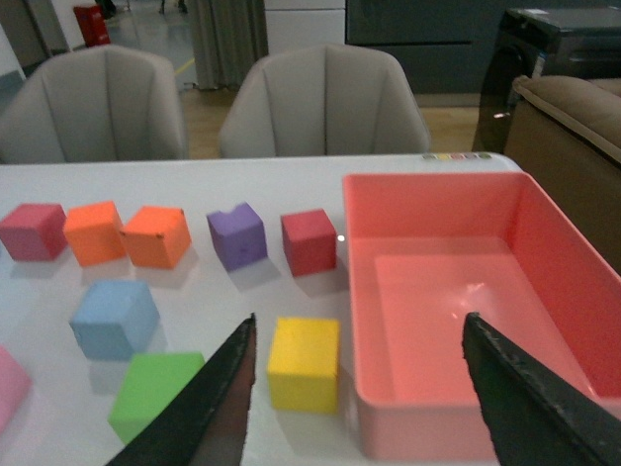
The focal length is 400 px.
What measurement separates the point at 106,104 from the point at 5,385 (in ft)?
2.601

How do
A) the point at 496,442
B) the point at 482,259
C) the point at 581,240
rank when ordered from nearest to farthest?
the point at 496,442 → the point at 581,240 → the point at 482,259

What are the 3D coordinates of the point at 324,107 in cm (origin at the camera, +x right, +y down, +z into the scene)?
(3.6, -31.4, 98.5)

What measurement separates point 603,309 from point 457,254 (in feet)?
0.715

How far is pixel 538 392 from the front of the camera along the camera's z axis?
0.071m

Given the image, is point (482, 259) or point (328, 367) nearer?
point (328, 367)

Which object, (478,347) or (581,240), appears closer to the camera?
(478,347)

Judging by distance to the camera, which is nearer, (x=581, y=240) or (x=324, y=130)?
(x=581, y=240)

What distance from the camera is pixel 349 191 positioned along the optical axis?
54.5 cm

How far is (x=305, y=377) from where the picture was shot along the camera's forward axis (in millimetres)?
343

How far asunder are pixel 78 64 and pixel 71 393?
0.859m

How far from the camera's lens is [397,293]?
51.4 centimetres

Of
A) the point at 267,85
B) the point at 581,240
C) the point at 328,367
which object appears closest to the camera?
the point at 328,367

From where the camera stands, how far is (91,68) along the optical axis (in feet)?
3.158

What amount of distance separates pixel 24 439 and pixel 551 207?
2.004ft

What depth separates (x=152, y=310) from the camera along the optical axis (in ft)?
1.543

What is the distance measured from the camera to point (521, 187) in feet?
1.734

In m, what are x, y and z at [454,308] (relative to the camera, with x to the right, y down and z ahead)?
(0.179, 0.094, 0.488)

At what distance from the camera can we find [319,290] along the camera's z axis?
52.2 cm

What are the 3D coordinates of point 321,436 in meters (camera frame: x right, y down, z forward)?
(0.010, 0.188, 0.359)

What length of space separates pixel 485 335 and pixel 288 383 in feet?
0.952

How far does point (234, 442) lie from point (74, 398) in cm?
41.6

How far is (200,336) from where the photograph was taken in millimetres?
465
